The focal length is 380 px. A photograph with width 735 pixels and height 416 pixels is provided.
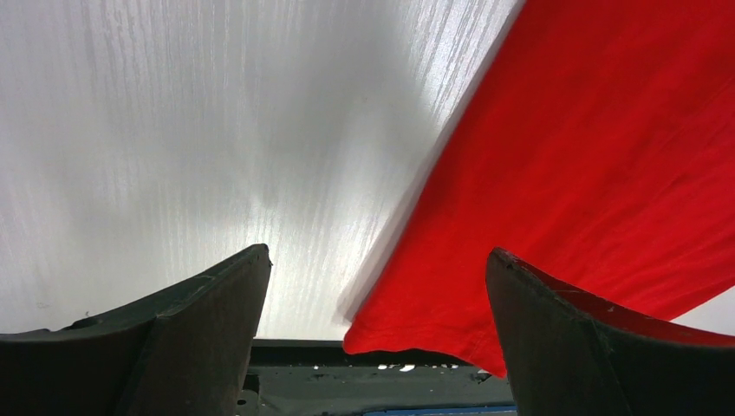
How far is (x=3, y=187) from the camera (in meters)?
0.133

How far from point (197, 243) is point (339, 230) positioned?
0.204ft

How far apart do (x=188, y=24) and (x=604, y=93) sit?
15.0cm

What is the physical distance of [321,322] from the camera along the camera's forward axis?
0.212 metres

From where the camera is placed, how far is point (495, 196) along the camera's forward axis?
0.171m

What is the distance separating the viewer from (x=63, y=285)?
0.166 metres

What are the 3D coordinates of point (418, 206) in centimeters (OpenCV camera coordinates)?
(2.0, -0.1, 16.8)

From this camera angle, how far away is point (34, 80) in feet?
0.373

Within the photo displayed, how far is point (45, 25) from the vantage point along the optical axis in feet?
0.347

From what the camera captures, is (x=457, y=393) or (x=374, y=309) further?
(x=457, y=393)

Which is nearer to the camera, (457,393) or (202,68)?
(202,68)

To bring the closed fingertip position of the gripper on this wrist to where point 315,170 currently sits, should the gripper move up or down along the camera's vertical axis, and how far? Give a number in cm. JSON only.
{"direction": "up", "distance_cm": 3.4}

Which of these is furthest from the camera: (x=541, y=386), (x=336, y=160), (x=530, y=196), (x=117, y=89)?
(x=530, y=196)

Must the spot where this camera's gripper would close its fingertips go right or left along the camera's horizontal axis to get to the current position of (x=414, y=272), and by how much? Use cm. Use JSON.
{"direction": "right", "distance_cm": 2.1}

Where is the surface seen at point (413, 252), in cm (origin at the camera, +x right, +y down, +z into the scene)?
(2.0, 2.2, 18.4)

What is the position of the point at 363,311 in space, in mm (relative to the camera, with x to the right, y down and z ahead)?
(-6, 57, 206)

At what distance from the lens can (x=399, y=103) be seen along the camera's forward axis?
137 millimetres

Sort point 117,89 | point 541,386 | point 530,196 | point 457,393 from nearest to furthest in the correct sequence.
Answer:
point 541,386
point 117,89
point 530,196
point 457,393

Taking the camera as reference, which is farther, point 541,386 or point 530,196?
point 530,196

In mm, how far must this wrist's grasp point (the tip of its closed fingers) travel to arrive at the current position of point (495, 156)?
66

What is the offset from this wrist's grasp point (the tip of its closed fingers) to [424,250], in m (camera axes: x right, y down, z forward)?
(0.025, 0.001, 0.035)

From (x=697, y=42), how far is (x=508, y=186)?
0.085 meters

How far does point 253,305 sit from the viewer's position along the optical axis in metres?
0.132

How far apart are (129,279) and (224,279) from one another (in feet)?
0.305

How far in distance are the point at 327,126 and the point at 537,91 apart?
81mm

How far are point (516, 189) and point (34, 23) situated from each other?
0.588 feet

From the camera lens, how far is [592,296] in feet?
0.310
